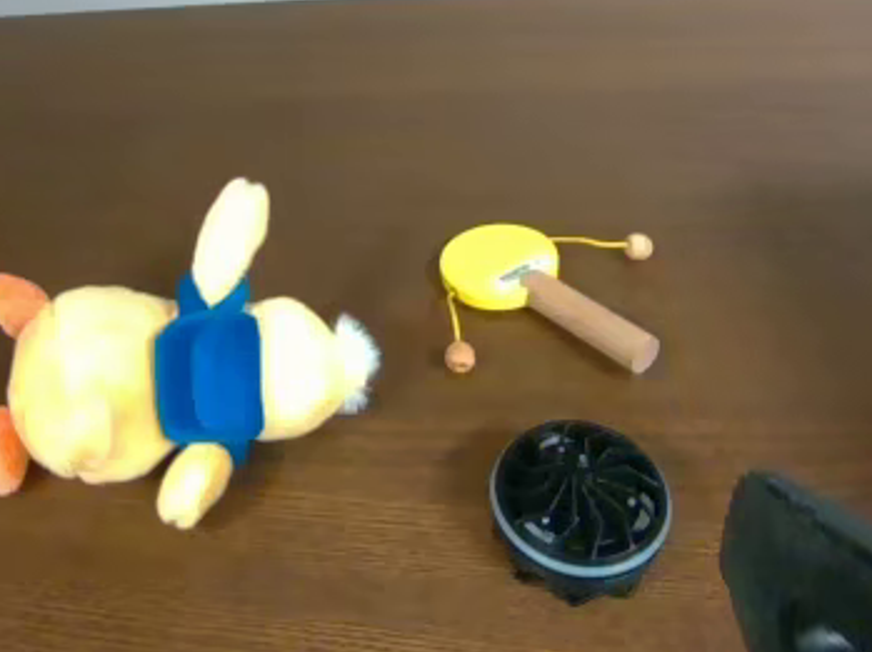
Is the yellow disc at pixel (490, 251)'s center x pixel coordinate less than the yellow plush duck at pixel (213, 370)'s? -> No
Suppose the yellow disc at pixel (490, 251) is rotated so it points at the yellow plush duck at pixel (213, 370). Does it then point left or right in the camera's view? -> Left
